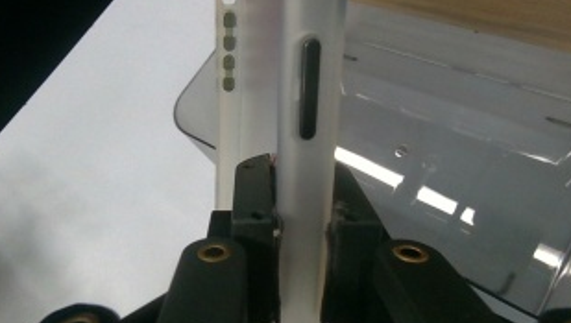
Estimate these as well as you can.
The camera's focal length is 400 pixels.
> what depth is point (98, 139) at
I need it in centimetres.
From the lens, point (98, 139) is about 39.1 cm away.
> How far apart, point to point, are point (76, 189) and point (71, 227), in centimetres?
Point (71, 227) lies at a distance from point (76, 189) of about 4.0 cm.
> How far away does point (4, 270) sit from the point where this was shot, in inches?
Seen from the camera, point (4, 270) lies at a depth of 13.7 in.
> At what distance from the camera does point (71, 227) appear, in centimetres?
Point (71, 227) is at a depth of 35.0 cm.
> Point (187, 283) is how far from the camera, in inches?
The distance from the camera to point (187, 283) is 2.5 in.
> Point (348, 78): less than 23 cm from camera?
no
